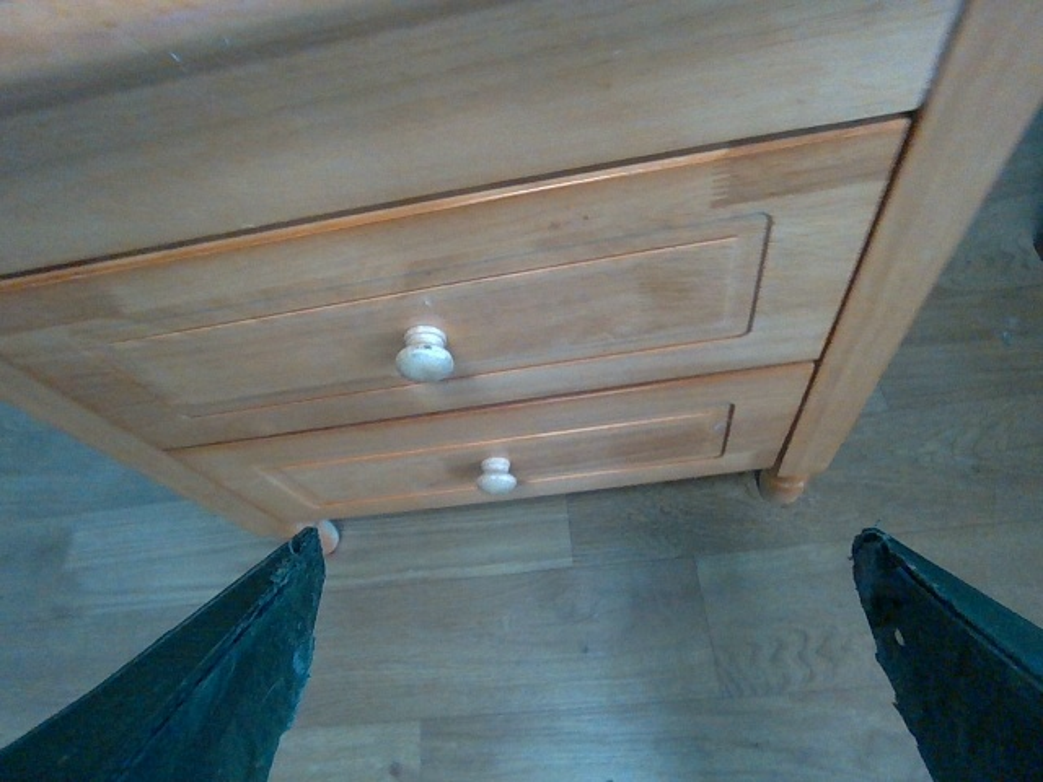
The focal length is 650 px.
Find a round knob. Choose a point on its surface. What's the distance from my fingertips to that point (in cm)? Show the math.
Where the fingertips would meet: pixel (573, 544), depth: about 10.0 cm
Round knob: pixel (426, 362), depth: about 27.4 cm
Forward = object depth - fingertip depth = 27.4 - 10.0 = 17.4 cm
Right of the fingertips: about -4.9 cm
Down from the fingertips: about -3.8 cm
Distance = sqrt(forward^2 + right^2 + down^2) = sqrt(17.4^2 + (-4.9)^2 + (-3.8)^2) = 18.5 cm
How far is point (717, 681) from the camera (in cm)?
49.7
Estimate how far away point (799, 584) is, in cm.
51.8
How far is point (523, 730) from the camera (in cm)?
50.7
